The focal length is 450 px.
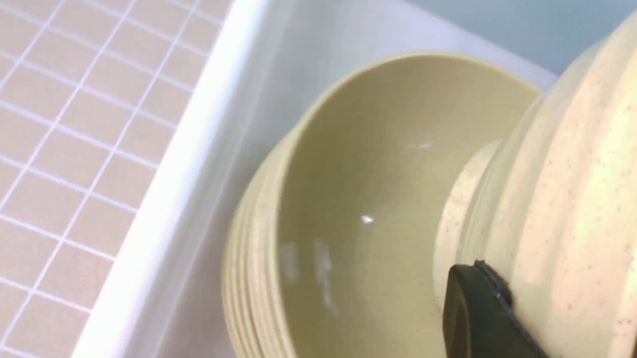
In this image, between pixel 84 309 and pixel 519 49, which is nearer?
pixel 84 309

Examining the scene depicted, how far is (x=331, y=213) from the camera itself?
0.872 feet

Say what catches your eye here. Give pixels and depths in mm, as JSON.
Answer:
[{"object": "yellow bowl", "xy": [567, 189], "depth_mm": 90}, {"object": "white box", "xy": [163, 200], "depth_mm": 234}]

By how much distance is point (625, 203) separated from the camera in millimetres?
78

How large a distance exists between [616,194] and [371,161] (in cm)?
18.8

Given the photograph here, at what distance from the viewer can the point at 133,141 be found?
376 millimetres

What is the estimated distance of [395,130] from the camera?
0.853ft

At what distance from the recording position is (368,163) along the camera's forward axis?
0.27m

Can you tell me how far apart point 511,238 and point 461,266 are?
16 millimetres

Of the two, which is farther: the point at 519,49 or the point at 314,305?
the point at 519,49

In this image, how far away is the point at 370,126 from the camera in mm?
248

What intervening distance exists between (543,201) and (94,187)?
339mm

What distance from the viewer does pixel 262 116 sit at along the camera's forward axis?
1.393 ft

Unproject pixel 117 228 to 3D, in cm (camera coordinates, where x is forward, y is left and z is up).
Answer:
(34.5, 15.1, -3.7)

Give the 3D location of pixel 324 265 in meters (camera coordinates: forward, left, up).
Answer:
(0.263, -0.004, -0.050)

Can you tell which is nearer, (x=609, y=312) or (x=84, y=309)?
(x=609, y=312)

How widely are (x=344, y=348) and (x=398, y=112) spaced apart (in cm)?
13.4

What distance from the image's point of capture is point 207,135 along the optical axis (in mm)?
253
